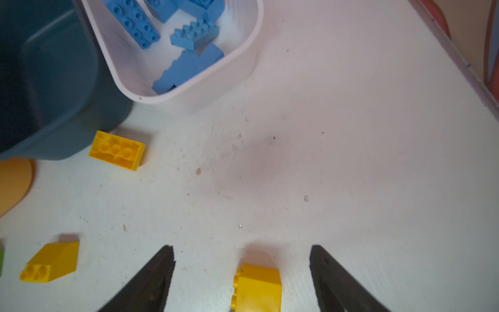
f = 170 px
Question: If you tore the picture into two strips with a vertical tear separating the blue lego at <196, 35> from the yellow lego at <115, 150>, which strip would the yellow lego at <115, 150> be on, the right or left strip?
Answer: left

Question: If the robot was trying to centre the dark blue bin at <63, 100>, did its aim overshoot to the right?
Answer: yes

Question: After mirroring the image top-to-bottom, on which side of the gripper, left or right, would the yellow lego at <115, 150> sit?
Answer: left

